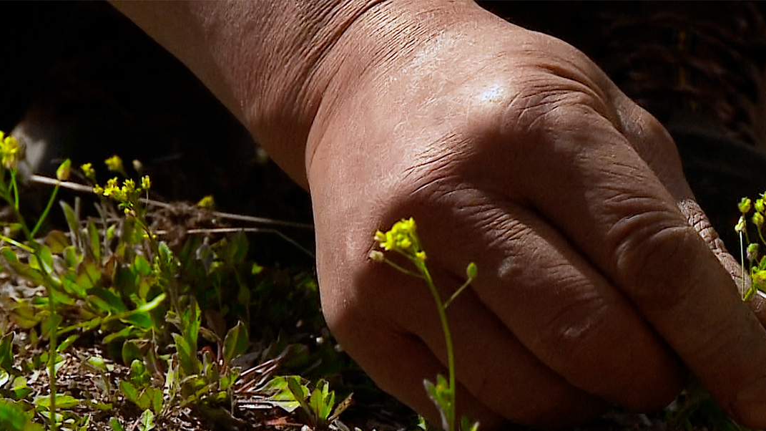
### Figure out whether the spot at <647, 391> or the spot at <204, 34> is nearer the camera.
The spot at <647, 391> is in front.

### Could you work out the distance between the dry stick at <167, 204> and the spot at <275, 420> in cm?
I get 9.3 centimeters.

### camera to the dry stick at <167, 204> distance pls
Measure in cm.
The depth is 47.4 centimeters.

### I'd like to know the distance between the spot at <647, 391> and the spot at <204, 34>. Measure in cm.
Approximately 15.9 centimeters.

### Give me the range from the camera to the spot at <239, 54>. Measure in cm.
Somewhere near 42.9 centimeters.

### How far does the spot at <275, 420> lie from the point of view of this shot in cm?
I'd estimate 41.5 centimeters.

